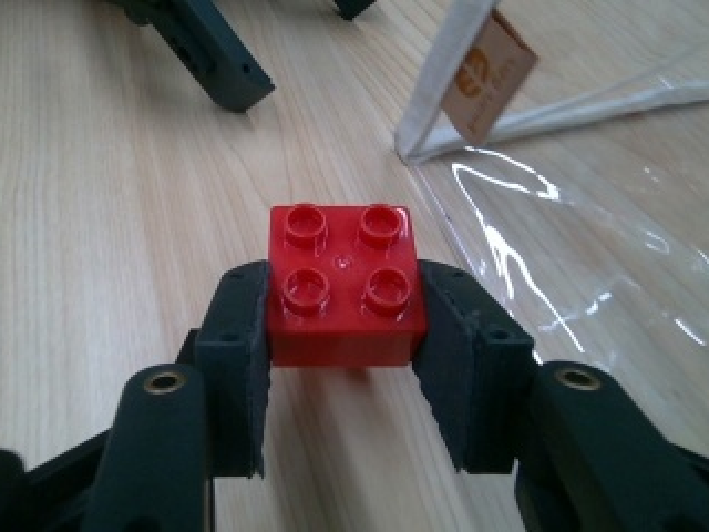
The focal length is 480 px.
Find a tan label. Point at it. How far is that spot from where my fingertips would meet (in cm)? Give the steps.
Where the fingertips would meet: at (341, 294), depth ≈ 11.2 cm
Tan label: at (501, 60), depth ≈ 11.6 cm
Ahead = object depth - fingertip depth = 11.6 - 11.2 = 0.4 cm
Right of the fingertips ≈ 3.9 cm
Down from the fingertips ≈ -5.6 cm
Distance = sqrt(ahead^2 + right^2 + down^2) = sqrt(0.4^2 + 3.9^2 + (-5.6)^2) = 6.8 cm
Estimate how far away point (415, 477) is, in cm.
11.0
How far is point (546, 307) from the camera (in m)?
0.14
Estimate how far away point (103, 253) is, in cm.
14.4
